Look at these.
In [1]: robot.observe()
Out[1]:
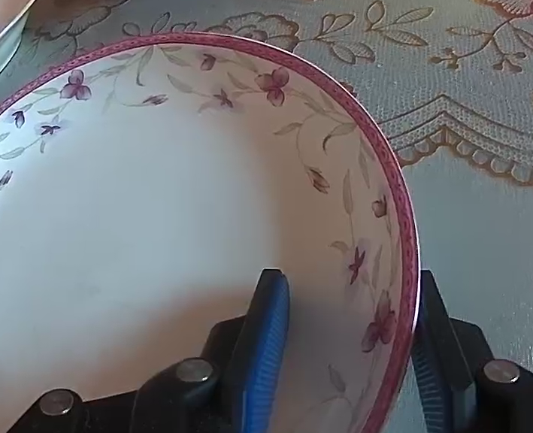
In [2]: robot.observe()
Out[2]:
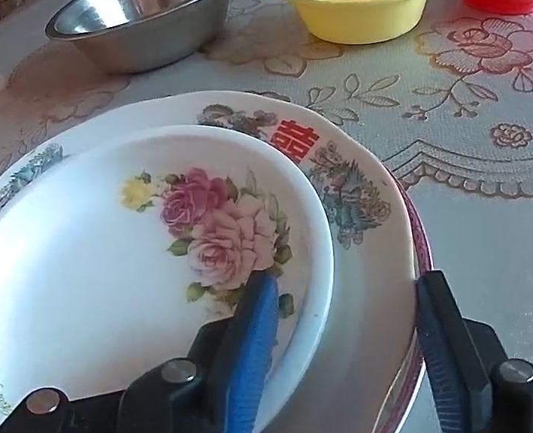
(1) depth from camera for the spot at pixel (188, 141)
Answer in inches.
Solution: Looking through the camera, the spot at pixel (188, 141) is about 7.5 in away.
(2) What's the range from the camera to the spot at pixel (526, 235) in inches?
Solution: By my estimate, the spot at pixel (526, 235) is 6.5 in from the camera.
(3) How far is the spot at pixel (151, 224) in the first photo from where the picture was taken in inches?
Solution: Along the camera's viewing axis, the spot at pixel (151, 224) in the first photo is 6.4 in out.
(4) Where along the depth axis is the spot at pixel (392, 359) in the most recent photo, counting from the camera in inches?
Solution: In camera coordinates, the spot at pixel (392, 359) in the most recent photo has a depth of 4.1 in.
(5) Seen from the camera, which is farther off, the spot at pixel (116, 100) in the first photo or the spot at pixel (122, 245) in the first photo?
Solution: Comparing the spot at pixel (116, 100) in the first photo with the spot at pixel (122, 245) in the first photo, the object at greater depth is the spot at pixel (116, 100) in the first photo.
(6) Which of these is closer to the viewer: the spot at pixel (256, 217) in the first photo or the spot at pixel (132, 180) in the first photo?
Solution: In the comparison between the spot at pixel (256, 217) in the first photo and the spot at pixel (132, 180) in the first photo, the closer to the camera is the spot at pixel (256, 217) in the first photo.
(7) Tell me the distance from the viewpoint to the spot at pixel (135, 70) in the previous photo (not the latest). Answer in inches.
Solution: The range from the camera to the spot at pixel (135, 70) in the previous photo (not the latest) is 7.4 in.
